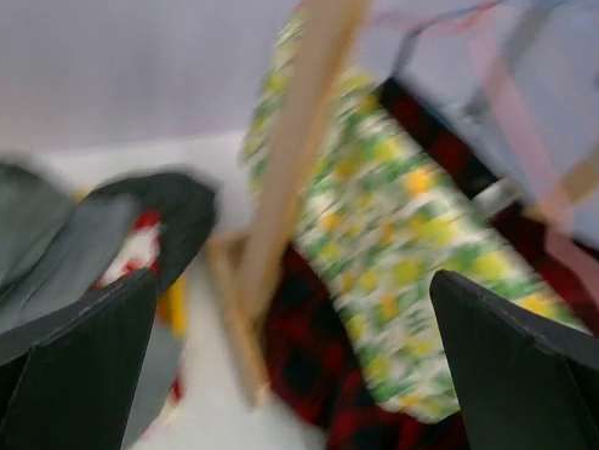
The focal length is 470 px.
How far off is the point at (11,171) from whoever took this picture?
[1] 19.0 in [2] 3.5 in [3] 10.9 in [4] 6.2 in
[1] 19.0 in
If I'm looking through this camera, how far away is the point at (164,181)?
[1] 16.2 in [2] 10.5 in [3] 25.0 in [4] 6.8 in
[3] 25.0 in
At what distance from the camera does the point at (36,340) appear?
[1] 1.0 in [2] 0.5 in [3] 3.4 in [4] 1.8 in
[3] 3.4 in
depth of the point at (160,107)
[1] 29.8 in [2] 123.0 in [3] 60.6 in [4] 14.7 in
[1] 29.8 in
how much farther is the point at (146,84) compared to the point at (360,114)
[1] 7.3 in [2] 11.7 in
[2] 11.7 in
depth from camera for the point at (197,89)
[1] 47.6 in [2] 18.6 in [3] 29.8 in [4] 76.1 in
[3] 29.8 in
Calculate the distance from the point at (36,340) to the point at (11,171).
[1] 38.8 in [2] 18.7 in
[2] 18.7 in
Kindly provide the distance between the point at (164,181) and the point at (146,84).
[1] 7.0 in [2] 3.3 in [3] 14.7 in [4] 30.9 in
[1] 7.0 in
